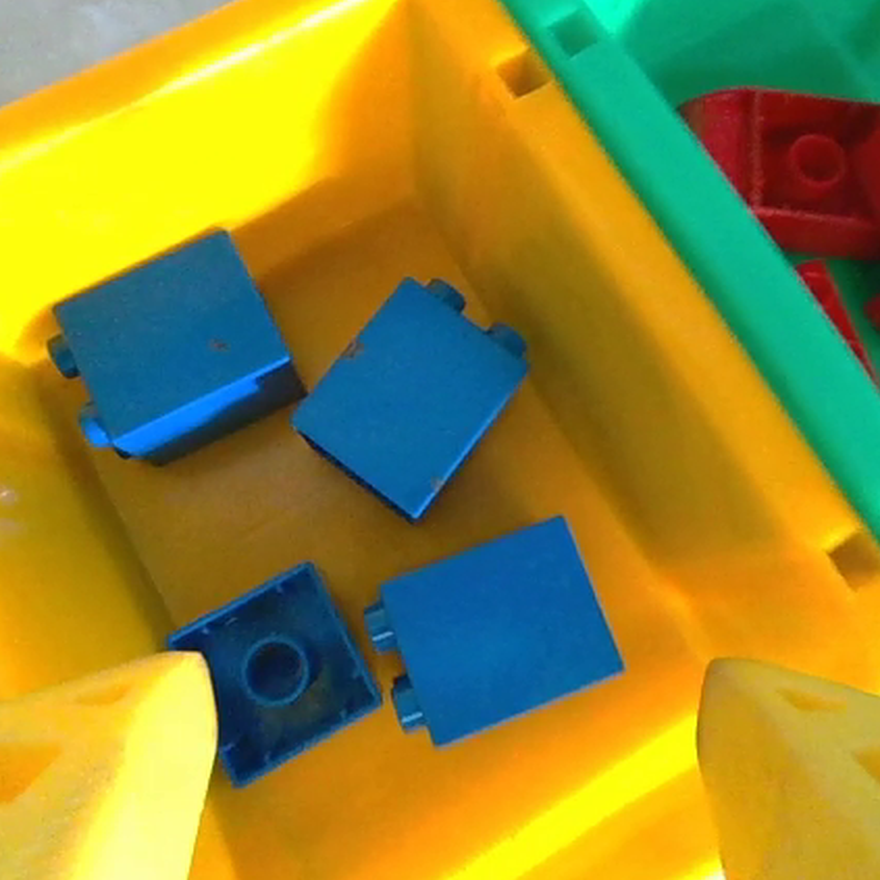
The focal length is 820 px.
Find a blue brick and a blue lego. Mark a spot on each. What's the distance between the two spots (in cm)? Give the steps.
Blue brick: pixel (290, 675), depth ≈ 15.9 cm
Blue lego: pixel (175, 346), depth ≈ 16.1 cm
Difference across the image ≈ 6.8 cm
Depth difference = 16.1 - 15.9 = 0.2 cm
Straight-line distance = √(difference across the image² + depth difference²) = √(6.8² + 0.2²) = 6.8 cm
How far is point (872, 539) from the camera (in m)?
0.115
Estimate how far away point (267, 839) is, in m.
0.164
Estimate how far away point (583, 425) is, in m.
0.178
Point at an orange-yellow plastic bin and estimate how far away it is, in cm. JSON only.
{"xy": [365, 117], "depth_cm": 16.2}
